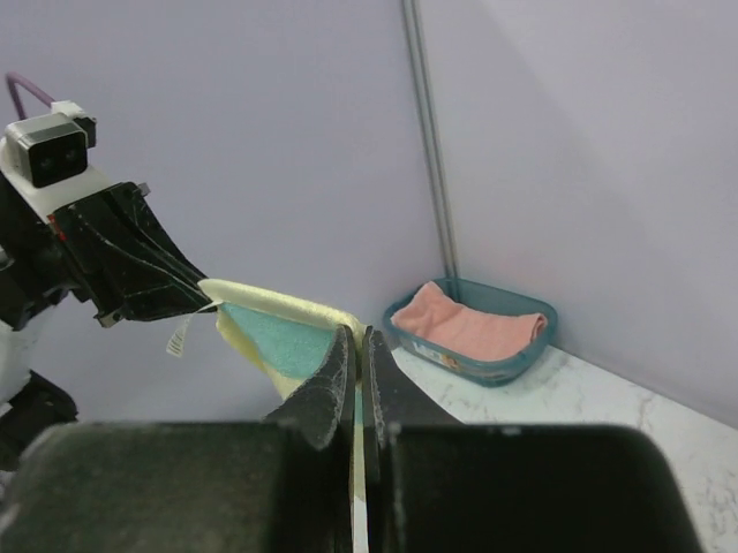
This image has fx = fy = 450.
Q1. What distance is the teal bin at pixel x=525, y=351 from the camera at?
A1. 0.848 metres.

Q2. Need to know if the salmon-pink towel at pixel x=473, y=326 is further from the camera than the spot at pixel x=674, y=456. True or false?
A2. True.

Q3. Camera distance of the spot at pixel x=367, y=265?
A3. 1.053 metres.

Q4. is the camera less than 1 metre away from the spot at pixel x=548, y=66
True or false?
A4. True.

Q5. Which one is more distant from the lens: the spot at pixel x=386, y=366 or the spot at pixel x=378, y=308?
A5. The spot at pixel x=378, y=308.

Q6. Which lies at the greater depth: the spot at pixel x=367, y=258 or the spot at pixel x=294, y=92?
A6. The spot at pixel x=367, y=258.

